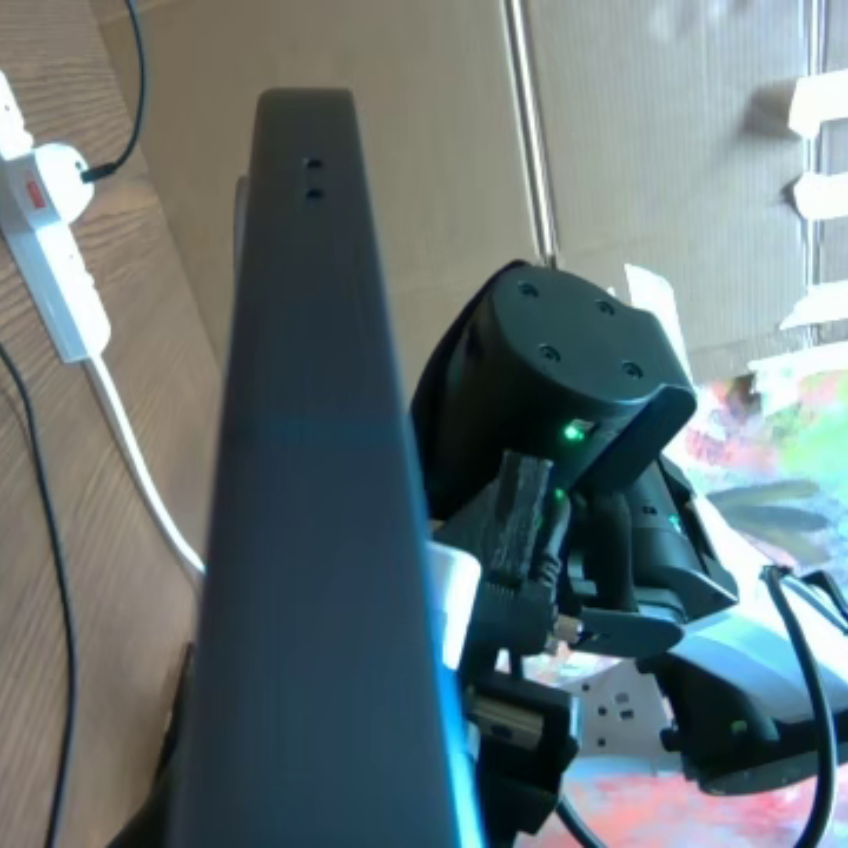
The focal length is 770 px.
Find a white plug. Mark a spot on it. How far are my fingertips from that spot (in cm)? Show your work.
Where the fingertips would meet: pixel (305, 696), depth ≈ 9.5 cm
White plug: pixel (36, 189), depth ≈ 50.1 cm
Forward = object depth - fingertip depth = 50.1 - 9.5 = 40.6 cm
Right of the fingertips ≈ -18.1 cm
Down from the fingertips ≈ -18.9 cm
Straight-line distance = √(forward² + right² + down²) = √(40.6² + (-18.1)² + (-18.9)²) = 48.3 cm
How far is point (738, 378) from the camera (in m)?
1.003
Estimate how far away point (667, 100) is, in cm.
83.4
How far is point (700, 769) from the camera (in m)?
0.440
